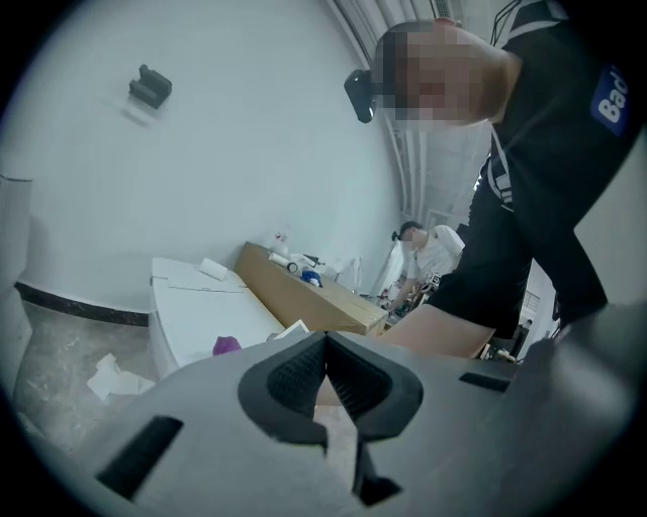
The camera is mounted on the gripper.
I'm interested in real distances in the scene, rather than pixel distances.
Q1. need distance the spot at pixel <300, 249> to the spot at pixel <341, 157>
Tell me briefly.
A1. Roughly 2.9 ft.

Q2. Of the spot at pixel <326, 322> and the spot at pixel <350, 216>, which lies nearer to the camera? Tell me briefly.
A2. The spot at pixel <326, 322>.

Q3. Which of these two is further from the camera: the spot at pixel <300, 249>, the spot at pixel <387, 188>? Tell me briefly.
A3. The spot at pixel <387, 188> is more distant.

